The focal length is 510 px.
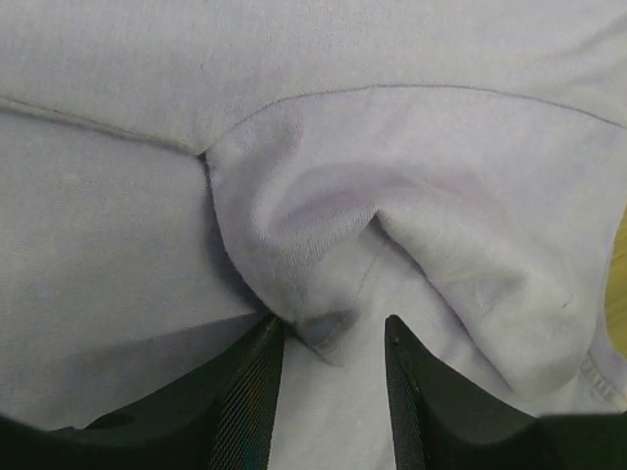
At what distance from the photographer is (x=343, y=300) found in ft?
0.472

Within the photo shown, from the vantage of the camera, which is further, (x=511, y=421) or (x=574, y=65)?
(x=574, y=65)

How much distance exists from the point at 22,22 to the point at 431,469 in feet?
0.357

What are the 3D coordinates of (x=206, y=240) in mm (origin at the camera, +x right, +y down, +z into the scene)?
(-28, 2, 134)

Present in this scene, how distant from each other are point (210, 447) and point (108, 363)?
2.27 inches

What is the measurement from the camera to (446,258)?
150 millimetres

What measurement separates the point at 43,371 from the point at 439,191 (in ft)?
0.380

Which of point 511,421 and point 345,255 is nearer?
point 511,421

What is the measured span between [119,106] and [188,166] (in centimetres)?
2.1

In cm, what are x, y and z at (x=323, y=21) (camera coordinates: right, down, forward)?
(0.3, -5.9, 14.2)

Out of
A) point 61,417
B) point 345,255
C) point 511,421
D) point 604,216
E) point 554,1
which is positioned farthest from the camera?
point 604,216

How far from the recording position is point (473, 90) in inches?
7.10

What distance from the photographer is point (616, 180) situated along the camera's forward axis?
23.5cm

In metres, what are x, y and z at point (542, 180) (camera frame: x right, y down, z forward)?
(0.098, -0.023, 0.210)

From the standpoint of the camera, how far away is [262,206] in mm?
126

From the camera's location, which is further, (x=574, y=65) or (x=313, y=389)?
(x=574, y=65)

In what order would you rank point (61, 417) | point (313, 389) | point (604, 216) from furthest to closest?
point (604, 216), point (313, 389), point (61, 417)

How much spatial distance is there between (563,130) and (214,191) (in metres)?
0.162

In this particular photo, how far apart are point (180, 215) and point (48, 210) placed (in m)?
0.029

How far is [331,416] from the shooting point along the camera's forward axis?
0.167 meters

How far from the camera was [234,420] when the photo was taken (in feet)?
0.301

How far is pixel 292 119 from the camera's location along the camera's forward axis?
136mm

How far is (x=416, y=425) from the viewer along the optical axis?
0.245ft
